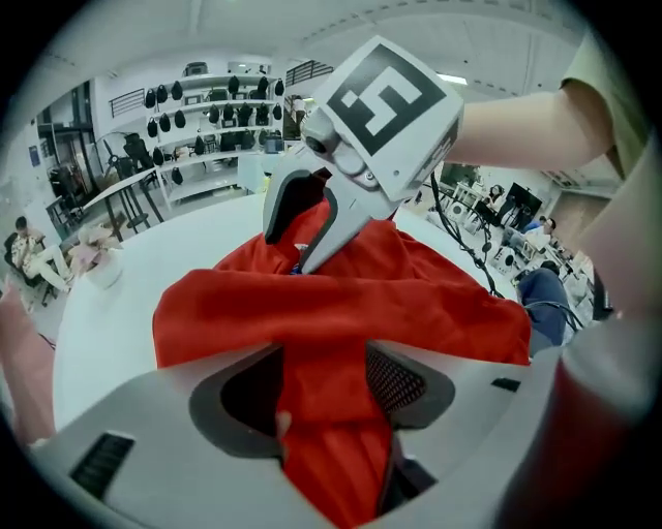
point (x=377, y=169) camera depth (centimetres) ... 8.2
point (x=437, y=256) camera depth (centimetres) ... 22.7
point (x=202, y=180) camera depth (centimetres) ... 213.6
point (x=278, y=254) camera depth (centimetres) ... 17.6
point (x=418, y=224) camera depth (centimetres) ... 34.7
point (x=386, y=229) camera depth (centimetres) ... 23.3
